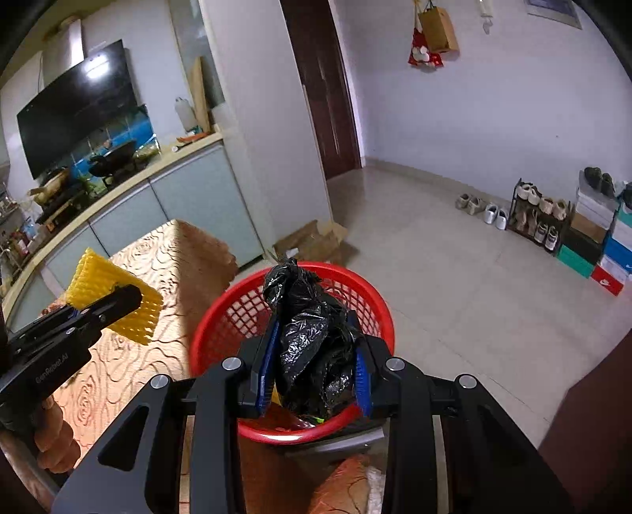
Query: I'm trying to tell which is farther from the camera, the shoe rack or the red basket.
Result: The shoe rack is further away.
Query: Looking at the black plastic bag, how wide is it in cm? Round it.
Result: I'd say 3 centimetres.
